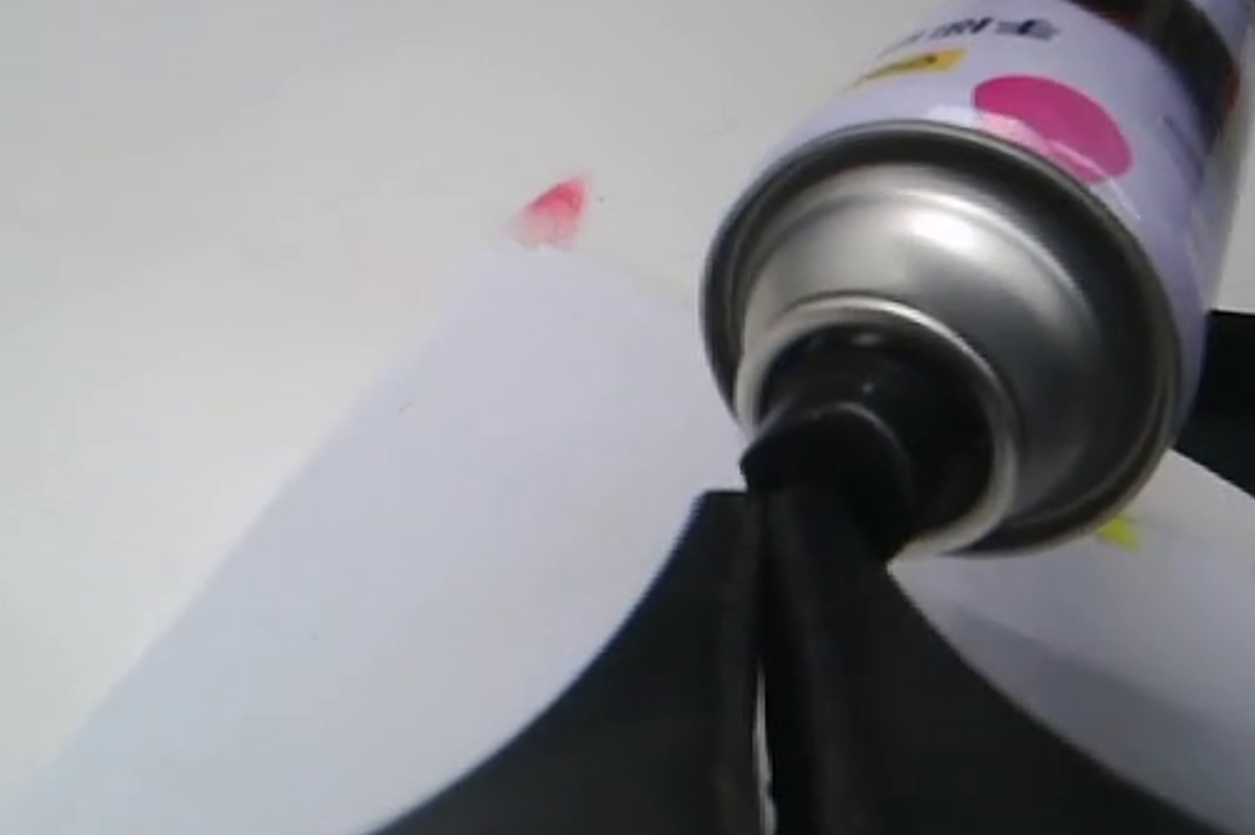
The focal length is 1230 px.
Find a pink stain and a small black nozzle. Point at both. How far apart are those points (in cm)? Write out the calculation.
Pink stain: at (553, 206), depth ≈ 30.4 cm
Small black nozzle: at (866, 426), depth ≈ 11.8 cm
Gap across the image ≈ 7.0 cm
Depth gap = 30.4 - 11.8 = 18.6 cm
Total distance = √(gap across the image² + depth gap²) = √(7.0² + 18.6²) = 19.9 cm
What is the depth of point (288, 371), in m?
0.255
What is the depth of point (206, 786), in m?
0.193
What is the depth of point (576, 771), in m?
0.068
